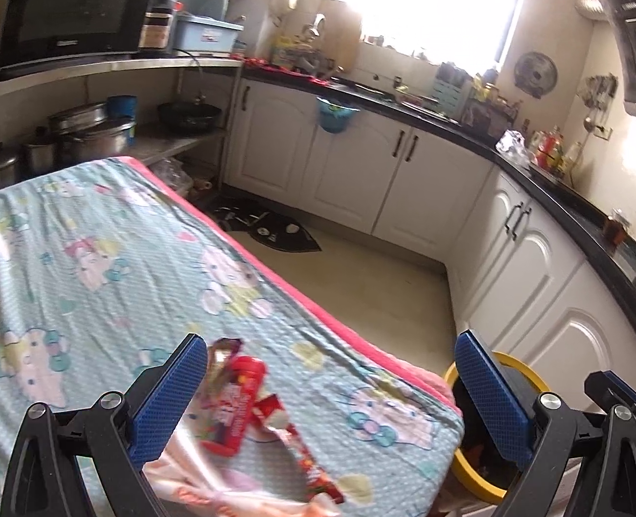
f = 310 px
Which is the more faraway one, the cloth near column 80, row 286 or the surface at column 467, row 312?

Probably the surface at column 467, row 312.

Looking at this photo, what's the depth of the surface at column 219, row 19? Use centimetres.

Its depth is about 107 cm.

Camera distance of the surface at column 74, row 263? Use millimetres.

I'd say 294 mm.

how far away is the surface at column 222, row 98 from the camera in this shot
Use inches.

Approximately 52 in.

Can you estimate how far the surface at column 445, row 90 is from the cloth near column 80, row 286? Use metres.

The distance is about 1.89 m.

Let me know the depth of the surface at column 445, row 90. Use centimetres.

The depth is 149 cm.

